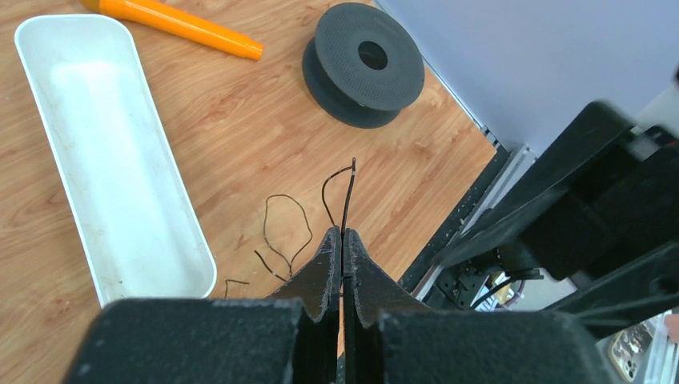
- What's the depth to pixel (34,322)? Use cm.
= 34.6
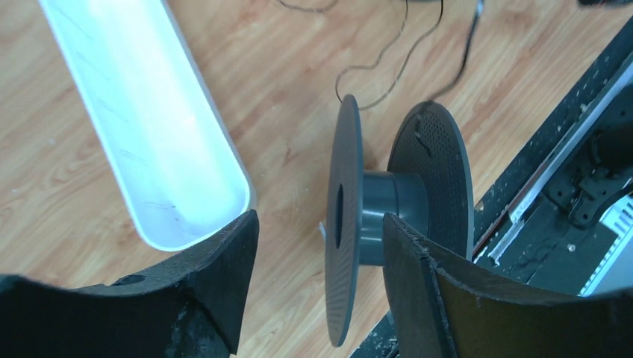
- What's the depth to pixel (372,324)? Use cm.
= 35.8
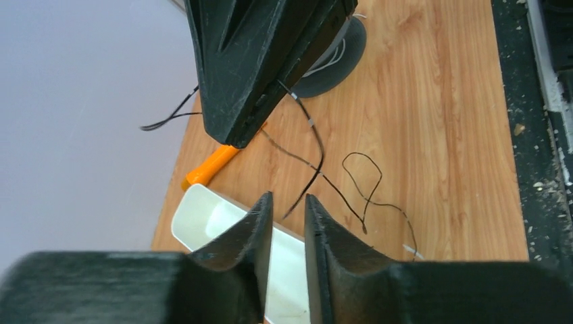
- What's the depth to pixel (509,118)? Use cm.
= 35.8
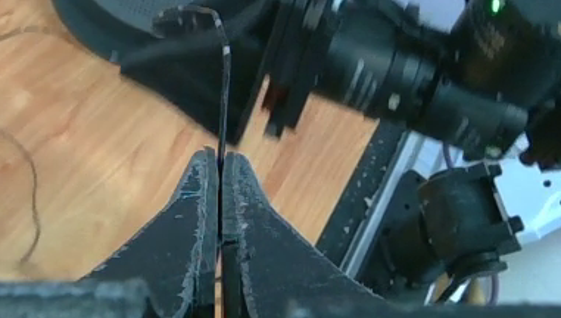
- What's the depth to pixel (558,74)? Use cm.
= 27.3
